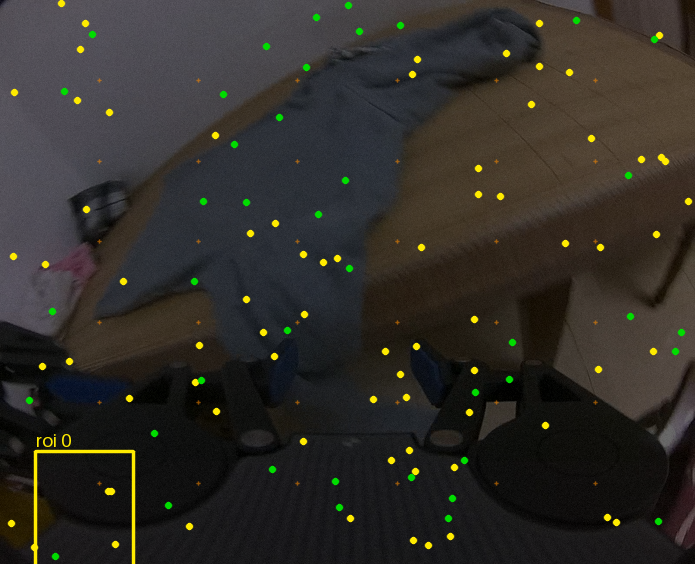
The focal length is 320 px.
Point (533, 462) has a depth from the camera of 5.0 centimeters.
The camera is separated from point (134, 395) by 6.9 centimeters.
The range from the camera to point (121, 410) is 6.0 centimeters.
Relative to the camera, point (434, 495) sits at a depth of 4.6 centimeters.
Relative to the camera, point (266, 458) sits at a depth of 5.5 centimeters.
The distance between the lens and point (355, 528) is 4.1 centimeters.
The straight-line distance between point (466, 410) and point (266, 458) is 4.6 centimeters.
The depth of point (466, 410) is 7.0 centimeters.
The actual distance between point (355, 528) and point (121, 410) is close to 6.0 centimeters.
